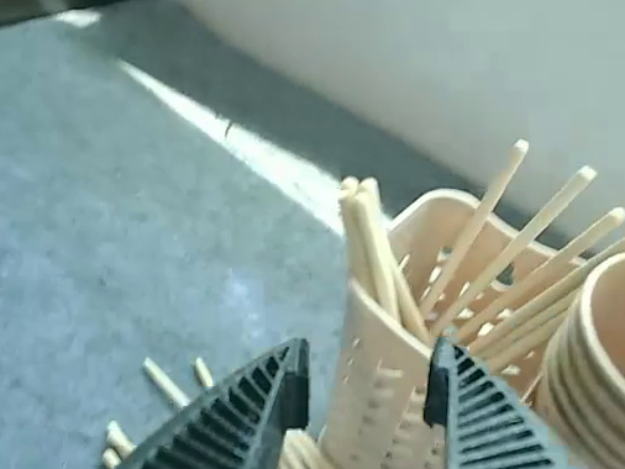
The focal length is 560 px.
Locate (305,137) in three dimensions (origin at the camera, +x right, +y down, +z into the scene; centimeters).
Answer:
(-0.6, -9.2, 53.0)

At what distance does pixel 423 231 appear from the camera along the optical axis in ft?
0.78

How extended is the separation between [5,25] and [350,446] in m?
0.60

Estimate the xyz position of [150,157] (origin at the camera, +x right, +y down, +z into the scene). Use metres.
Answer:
(-0.137, -0.065, 0.483)

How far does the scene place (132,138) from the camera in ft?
1.64

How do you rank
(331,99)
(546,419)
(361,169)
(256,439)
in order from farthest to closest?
1. (331,99)
2. (361,169)
3. (546,419)
4. (256,439)

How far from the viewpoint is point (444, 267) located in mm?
245

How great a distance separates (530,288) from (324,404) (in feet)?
0.52

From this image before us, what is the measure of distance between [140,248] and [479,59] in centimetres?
30.3

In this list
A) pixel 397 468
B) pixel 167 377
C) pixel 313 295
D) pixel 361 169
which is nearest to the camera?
pixel 397 468

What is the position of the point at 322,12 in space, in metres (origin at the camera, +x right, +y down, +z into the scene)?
(0.010, -0.213, 0.542)

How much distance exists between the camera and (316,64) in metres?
0.58

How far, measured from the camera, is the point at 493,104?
460 mm

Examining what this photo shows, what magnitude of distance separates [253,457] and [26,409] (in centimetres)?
27.2

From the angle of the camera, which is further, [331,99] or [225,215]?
[331,99]

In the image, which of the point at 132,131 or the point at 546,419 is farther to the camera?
the point at 132,131

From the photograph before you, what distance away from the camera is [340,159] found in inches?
20.09

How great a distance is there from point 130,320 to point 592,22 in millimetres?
366

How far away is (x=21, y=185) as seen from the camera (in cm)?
44.1

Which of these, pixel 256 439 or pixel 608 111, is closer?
pixel 256 439

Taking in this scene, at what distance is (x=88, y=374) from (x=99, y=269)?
83mm

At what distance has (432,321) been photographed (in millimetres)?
255

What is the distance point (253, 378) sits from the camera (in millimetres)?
114
